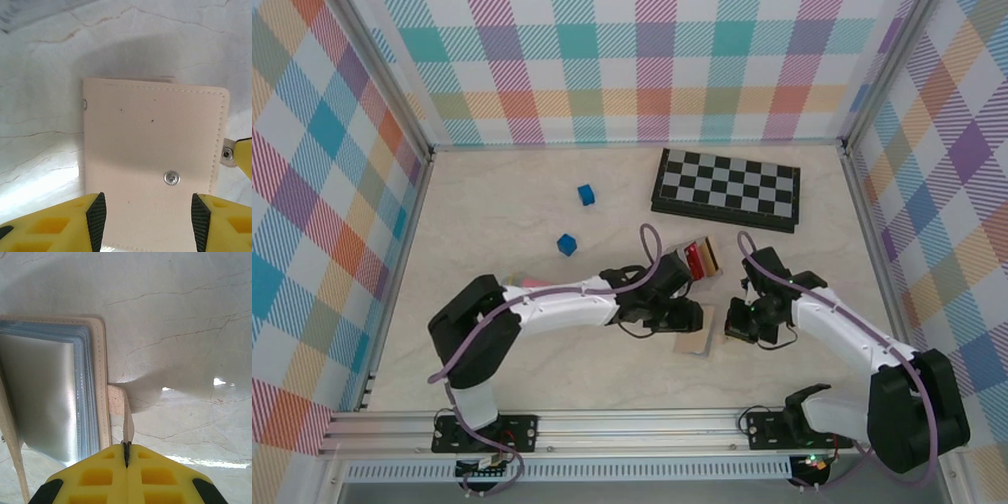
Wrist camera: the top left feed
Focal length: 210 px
Tell me whether the snap at (171, 177) is left or right of the end effector.
Should be right.
How much more must the gripper move forward for its fingers to be level with the snap at (171, 177)?
The snap at (171, 177) is 2.8 cm ahead.
